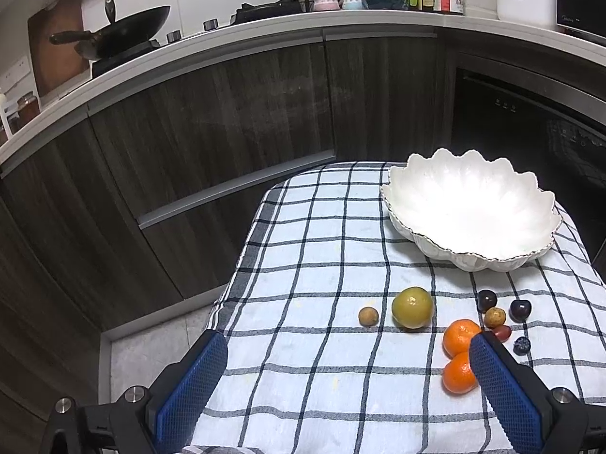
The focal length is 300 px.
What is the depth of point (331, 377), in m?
0.297
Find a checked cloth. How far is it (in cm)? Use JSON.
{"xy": [330, 435], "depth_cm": 24.8}
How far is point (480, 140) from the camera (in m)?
0.789
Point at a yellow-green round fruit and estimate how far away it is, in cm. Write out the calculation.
Pixel: (411, 307)
Opposite edges: (393, 318), (431, 299)
Span in the image = sqrt((431 - 393)**2 + (318 - 299)**2) = 42 px
Real span ~ 4.7 cm
Distance from the camera = focal length * real span / span in the image = 300 * 4.7 / 42 = 33.6 cm
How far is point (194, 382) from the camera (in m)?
0.079
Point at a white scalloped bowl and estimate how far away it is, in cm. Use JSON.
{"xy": [473, 213], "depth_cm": 47.8}
